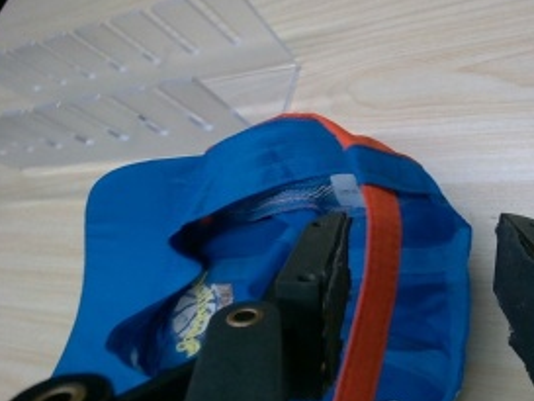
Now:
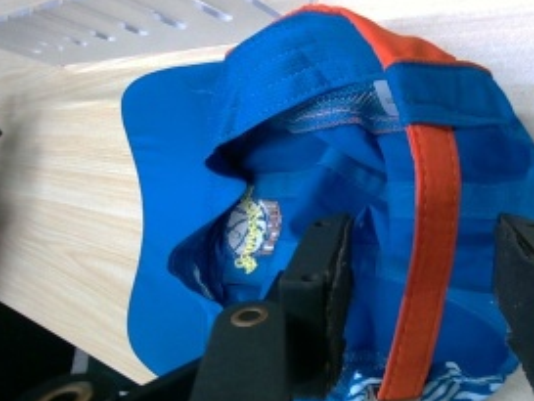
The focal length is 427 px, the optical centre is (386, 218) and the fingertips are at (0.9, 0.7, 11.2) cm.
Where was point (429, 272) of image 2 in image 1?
[377, 300]
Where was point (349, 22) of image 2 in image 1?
[318, 123]
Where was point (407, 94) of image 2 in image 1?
[363, 166]
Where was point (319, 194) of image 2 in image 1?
[276, 265]
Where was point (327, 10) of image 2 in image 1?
[300, 116]
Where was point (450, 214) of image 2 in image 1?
[395, 253]
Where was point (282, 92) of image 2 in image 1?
[252, 180]
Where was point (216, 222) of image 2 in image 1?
[164, 303]
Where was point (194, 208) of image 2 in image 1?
[144, 288]
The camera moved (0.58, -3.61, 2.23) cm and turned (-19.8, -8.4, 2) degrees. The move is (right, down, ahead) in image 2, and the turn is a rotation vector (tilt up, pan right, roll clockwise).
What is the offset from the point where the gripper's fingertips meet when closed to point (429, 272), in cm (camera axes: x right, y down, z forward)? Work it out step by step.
Match in image 1: (377, 300)
Lens distortion: small
Corrected for the turn = (377, 300) rotated by (19.8, 8.4, -2) degrees = (441, 150)
Parallax in y = 150 − 272 = -122 px
Pixels from centre = 150 − 218 = -68 px
Depth = (focal length × move down − pixels from centre × move ahead) / parallax = (427 × (-3.61) − (-68) × 2.23) / (-122) = (-1541.47 − (-151.64)) / (-122) = -1389.83 / (-122) = 11.4 cm
Right of the camera = (x − centre x) × depth / focal length = (429 − 386) × 11.4 / 427 = 1.1 cm
Down from the camera = (y − centre y) × depth / focal length = (272 − 218) × 11.4 / 427 = 1.4 cm
From the fingertips = (right, down, depth) − fingertips = (1.1, 1.4, 11.4) − (0.9, 0.7, 11.2) = (0.2, 0.7, 0.2) cm
Would the fingertips close on that exact spot? yes
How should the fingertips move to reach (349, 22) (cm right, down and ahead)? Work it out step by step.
Match in image 1: (318, 123)
Lens distortion: small
Corrected for the turn = (318, 123) rotated by (19.8, 8.4, -2) degrees = (370, -48)
Parallax in y = -48 − 22 = -70 px
Pixels from centre = -48 − 218 = -266 px
Depth = (focal length × move down − pixels from centre × move ahead) / parallax = (427 × (-3.61) − (-266) × 2.23) / (-70) = (-1541.47 − (-593.18)) / (-70) = -948.29 / (-70) = 13.5 cm
Right of the camera = (x − centre x) × depth / focal length = (349 − 386) × 13.5 / 427 = -1.2 cm
Down from the camera = (y − centre y) × depth / focal length = (22 − 218) × 13.5 / 427 = -6.2 cm
From the fingertips = (right, down, depth) − fingertips = (-1.2, -6.2, 13.5) − (0.9, 0.7, 11.2) = (-2.1, -6.9, 2.3) cm
Would the fingertips close on that exact spot? no
